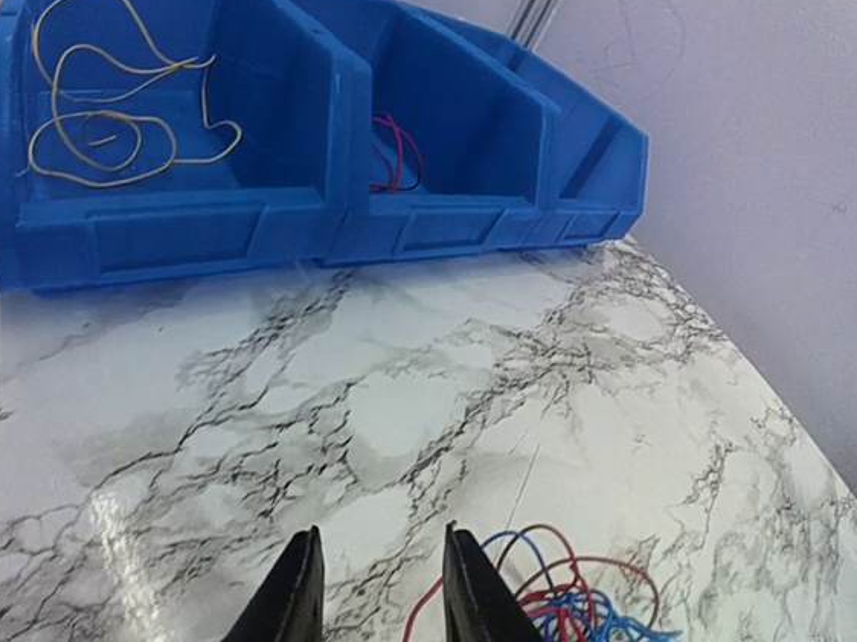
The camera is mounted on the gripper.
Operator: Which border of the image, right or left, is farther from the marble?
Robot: Right
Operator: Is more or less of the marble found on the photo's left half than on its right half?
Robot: More
